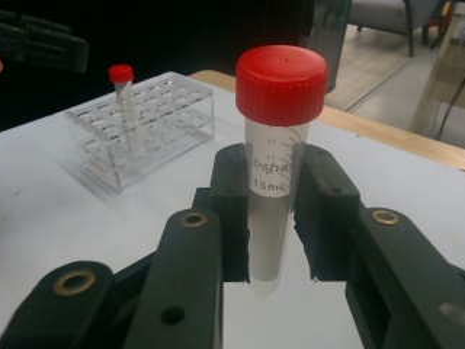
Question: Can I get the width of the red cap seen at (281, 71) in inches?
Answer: 0.7 inches.

